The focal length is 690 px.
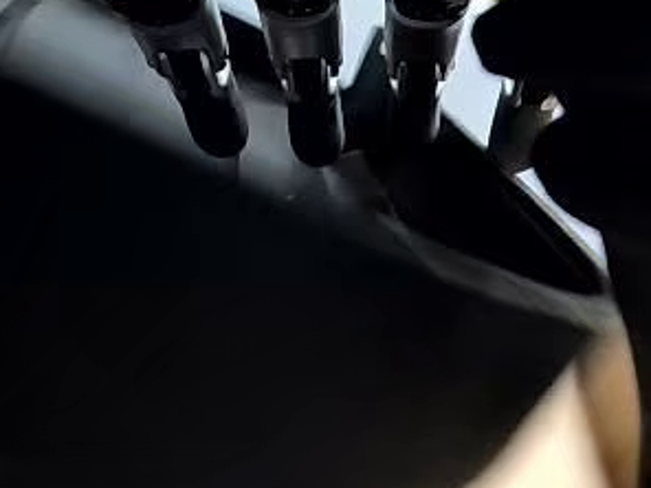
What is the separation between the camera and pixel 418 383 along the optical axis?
13.3cm

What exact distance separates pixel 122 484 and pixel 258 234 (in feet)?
0.200

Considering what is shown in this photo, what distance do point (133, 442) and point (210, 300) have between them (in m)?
0.035

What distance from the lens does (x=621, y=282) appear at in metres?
0.075

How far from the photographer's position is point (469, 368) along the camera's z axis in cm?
13.3

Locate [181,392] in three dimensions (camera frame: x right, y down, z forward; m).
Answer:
(-0.027, 0.028, 0.129)

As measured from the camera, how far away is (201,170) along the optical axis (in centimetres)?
11.4

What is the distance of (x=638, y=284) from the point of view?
0.073 meters

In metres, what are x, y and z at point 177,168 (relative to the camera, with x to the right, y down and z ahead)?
(-0.024, -0.012, 0.113)

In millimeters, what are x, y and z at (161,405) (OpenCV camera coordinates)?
(-31, 31, 130)

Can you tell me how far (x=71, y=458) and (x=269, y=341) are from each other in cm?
4.6

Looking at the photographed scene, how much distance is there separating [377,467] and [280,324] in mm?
41

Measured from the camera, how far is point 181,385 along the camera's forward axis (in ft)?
0.422

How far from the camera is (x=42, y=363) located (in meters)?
0.125

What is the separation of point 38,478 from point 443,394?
8.1 centimetres

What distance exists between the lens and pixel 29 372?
0.125m

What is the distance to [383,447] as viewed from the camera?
0.456 ft
